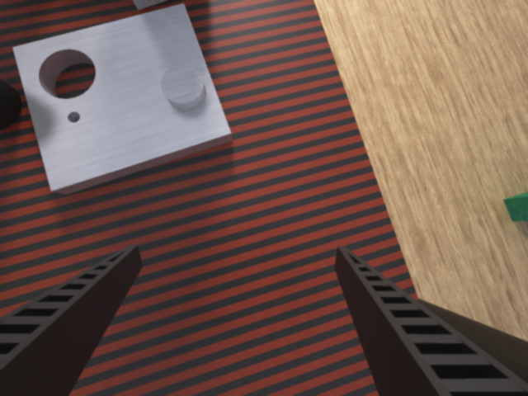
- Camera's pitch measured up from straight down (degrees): 9°
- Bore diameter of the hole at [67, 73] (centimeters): 4.2 cm
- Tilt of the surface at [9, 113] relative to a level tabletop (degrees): 86°
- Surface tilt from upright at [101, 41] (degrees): 90°
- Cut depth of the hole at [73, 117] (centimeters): 0.8 cm
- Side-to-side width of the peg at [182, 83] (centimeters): 3.1 cm
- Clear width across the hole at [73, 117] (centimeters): 0.9 cm
